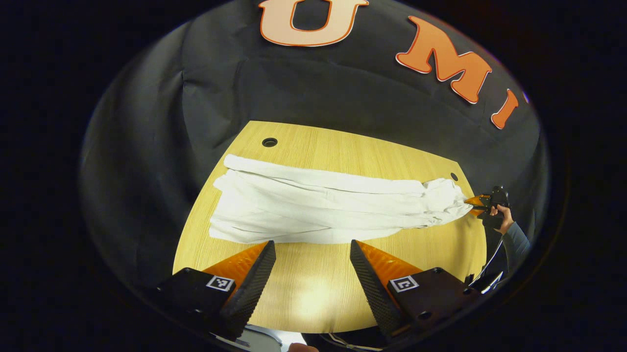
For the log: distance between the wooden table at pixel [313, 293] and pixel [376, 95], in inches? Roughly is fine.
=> 25 inches
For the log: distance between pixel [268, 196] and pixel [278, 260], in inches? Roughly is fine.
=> 7 inches
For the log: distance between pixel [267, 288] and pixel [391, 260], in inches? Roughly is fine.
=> 11 inches
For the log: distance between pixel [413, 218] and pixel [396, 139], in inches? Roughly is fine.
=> 15 inches
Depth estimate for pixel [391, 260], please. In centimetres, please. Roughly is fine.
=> 9 centimetres
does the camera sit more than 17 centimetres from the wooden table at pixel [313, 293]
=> yes
